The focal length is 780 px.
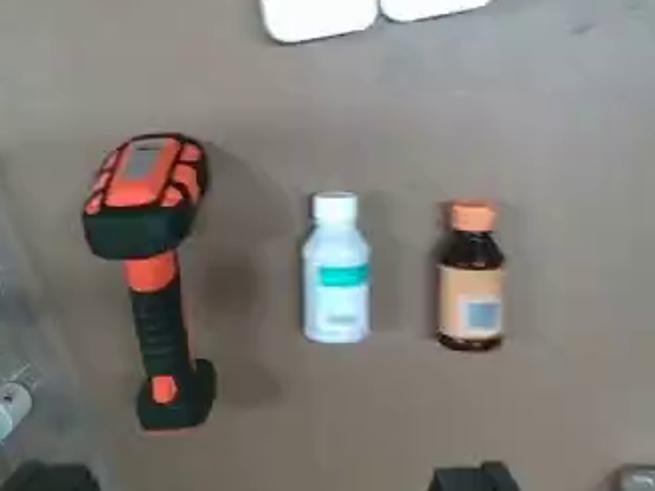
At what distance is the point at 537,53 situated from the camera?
517 mm

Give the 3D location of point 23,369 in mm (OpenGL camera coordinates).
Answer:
(-235, -96, -593)

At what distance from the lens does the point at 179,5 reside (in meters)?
0.52

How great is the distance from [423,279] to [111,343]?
239 mm

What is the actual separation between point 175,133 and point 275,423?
0.755ft

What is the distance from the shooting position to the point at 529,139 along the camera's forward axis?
531mm

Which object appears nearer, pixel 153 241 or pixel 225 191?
pixel 153 241

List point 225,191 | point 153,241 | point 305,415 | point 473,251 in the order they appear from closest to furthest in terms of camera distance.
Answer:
point 153,241, point 473,251, point 225,191, point 305,415

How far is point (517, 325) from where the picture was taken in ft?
1.85

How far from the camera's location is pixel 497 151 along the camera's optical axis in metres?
0.53

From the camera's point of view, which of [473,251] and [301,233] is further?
[301,233]

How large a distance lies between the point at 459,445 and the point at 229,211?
247 millimetres

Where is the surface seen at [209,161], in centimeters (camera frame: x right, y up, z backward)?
(-8.3, 5.9, -54.6)

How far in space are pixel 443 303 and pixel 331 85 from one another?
168mm

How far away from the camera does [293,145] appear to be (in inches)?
21.29

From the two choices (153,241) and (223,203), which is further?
(223,203)

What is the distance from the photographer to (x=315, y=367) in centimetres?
57.9

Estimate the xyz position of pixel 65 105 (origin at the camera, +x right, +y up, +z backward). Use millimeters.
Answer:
(-185, 99, -543)

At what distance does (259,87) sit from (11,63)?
0.18 meters

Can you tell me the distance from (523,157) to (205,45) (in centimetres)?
23.1

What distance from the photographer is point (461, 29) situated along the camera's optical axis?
51.5 cm

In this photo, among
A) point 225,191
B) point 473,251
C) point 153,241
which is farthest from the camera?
point 225,191

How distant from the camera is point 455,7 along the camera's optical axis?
1.595 feet
